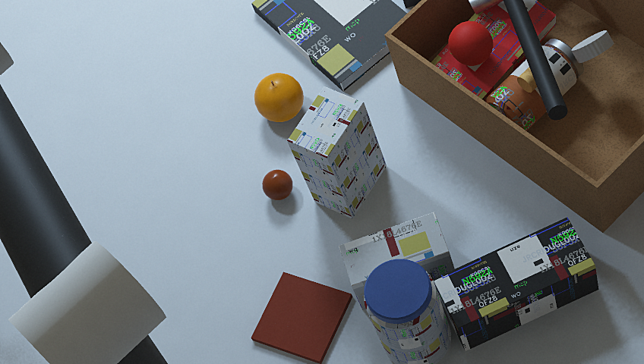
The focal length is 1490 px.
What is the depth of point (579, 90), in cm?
206.3
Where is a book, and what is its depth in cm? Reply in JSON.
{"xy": [334, 32], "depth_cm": 218.1}
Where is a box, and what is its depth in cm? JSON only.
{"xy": [396, 245], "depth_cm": 192.3}
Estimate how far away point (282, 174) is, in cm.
205.9
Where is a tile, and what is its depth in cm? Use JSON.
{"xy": [301, 318], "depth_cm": 197.4}
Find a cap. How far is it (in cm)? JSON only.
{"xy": [592, 46], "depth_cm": 198.0}
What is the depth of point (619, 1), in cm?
203.0
